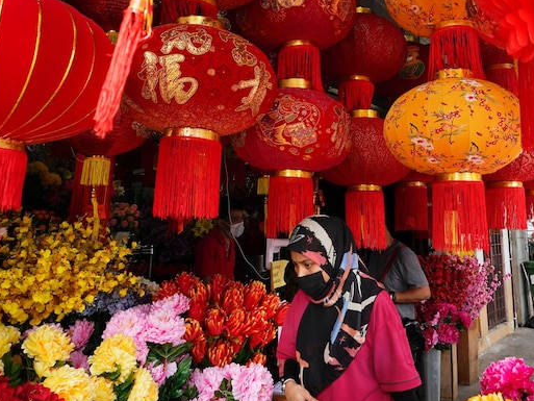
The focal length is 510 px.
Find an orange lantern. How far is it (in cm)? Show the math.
Pixel: (455, 149)
Endpoints: (451, 70), (461, 251)
Size in the image = √((461 − 451)² + (251 − 70)²) = 181 px
Real size ≈ 61.1 cm
Distance from the camera = focal length × real size ÷ size in the image = 510 × 61.1 ÷ 181 = 172.2 cm
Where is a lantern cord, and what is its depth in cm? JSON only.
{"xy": [127, 46], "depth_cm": 89.7}
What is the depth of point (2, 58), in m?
1.049
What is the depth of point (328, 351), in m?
1.569
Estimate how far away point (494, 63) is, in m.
2.156
